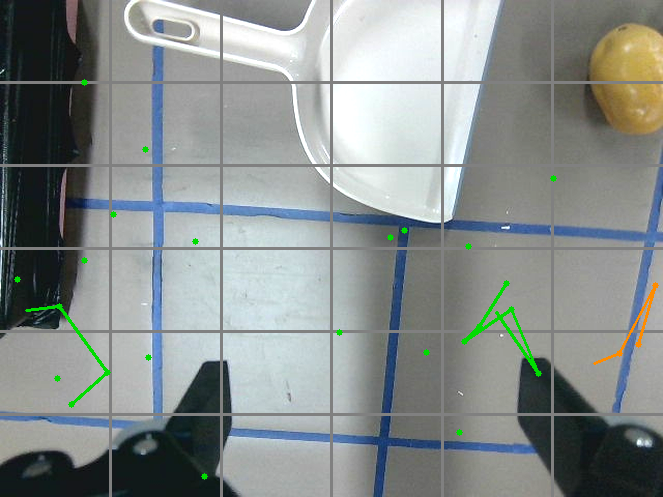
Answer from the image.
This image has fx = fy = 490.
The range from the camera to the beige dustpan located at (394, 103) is 442 mm.
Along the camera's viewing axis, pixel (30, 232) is 406 mm out.
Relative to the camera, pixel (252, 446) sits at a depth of 513 mm.
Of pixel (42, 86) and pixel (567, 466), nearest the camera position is pixel (567, 466).
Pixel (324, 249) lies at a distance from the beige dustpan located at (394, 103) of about 151 mm.
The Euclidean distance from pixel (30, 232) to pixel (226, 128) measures 189 mm.
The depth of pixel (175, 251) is 475 mm.
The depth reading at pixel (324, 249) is 472 mm.
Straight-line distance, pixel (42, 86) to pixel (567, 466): 447 mm.
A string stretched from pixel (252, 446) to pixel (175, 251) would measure 222 mm.
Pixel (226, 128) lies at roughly 453 mm from the camera.
